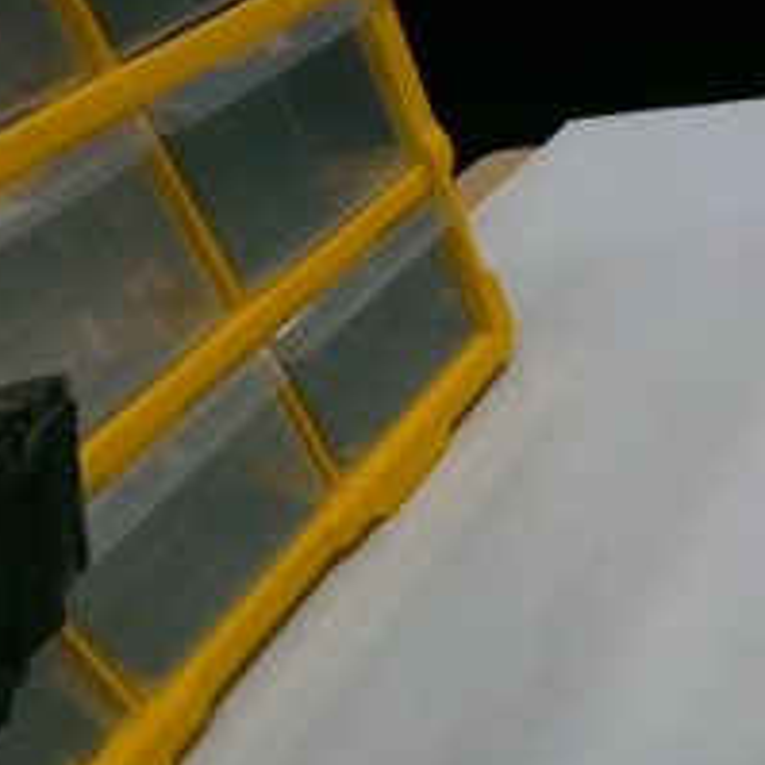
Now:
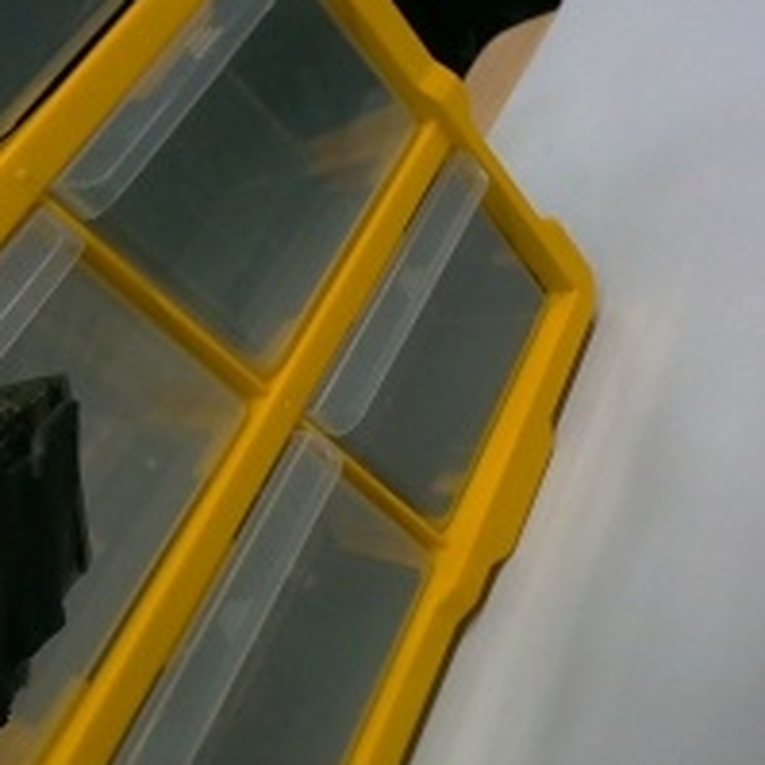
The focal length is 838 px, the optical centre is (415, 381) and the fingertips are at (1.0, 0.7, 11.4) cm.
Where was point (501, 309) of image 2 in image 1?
[434, 331]
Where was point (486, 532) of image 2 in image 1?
[375, 488]
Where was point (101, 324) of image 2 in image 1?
[144, 212]
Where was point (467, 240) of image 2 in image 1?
[423, 258]
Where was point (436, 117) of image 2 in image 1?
[424, 163]
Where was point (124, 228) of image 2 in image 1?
[183, 151]
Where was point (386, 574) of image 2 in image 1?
[286, 501]
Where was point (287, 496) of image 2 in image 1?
[235, 391]
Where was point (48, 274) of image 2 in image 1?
[120, 160]
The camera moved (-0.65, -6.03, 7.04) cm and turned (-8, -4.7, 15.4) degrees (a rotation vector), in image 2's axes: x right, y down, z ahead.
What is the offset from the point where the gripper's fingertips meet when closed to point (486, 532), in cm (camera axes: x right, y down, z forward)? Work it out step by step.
Match in image 1: (375, 488)
Lens distortion: small
Without the rotation = (375, 488) rotated by (8, 4.7, -15.4) degrees = (457, 369)
Shift in y = 369 - 532 = -163 px
Pixels from centre = 369 - 381 = -12 px
Depth = (focal length · move down - pixels from centre · move ahead) / shift = (838 · (-6.03) - (-12) · 7.04) / (-163) = (-5053.14 - (-84.48)) / (-163) = -4968.66 / (-163) = 30.5 cm
Right of the camera = (x - centre x) · depth / focal length = (486 - 415) · 30.5 / 838 = 2.6 cm
Down from the camera = (y - centre y) · depth / focal length = (532 - 381) · 30.5 / 838 = 5.5 cm
Offset = (right, down, depth) - fingertips = (2.6, 5.5, 30.5) - (1.0, 0.7, 11.4) = (1.6, 4.8, 19.1) cm
If I closed now, would that point be between the fingertips? no
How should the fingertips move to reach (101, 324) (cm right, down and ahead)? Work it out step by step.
Match in image 1: (144, 212)
Lens distortion: small
Without the rotation = (144, 212) rotated by (8, 4.7, -15.4) degrees = (159, 164)
Shift in y = 164 - 324 = -160 px
Pixels from centre = 164 - 381 = -217 px
Depth = (focal length · move down - pixels from centre · move ahead) / shift = (838 · (-6.03) - (-217) · 7.04) / (-160) = (-5053.14 - (-1527.68)) / (-160) = -3525.46 / (-160) = 22.0 cm
Right of the camera = (x - centre x) · depth / focal length = (101 - 415) · 22.0 / 838 = -8.2 cm
Down from the camera = (y - centre y) · depth / focal length = (324 - 381) · 22.0 / 838 = -1.5 cm
Offset = (right, down, depth) - fingertips = (-8.2, -1.5, 22.0) - (1.0, 0.7, 11.4) = (-9.2, -2.2, 10.6) cm
If I closed now, would that point be between the fingertips? no
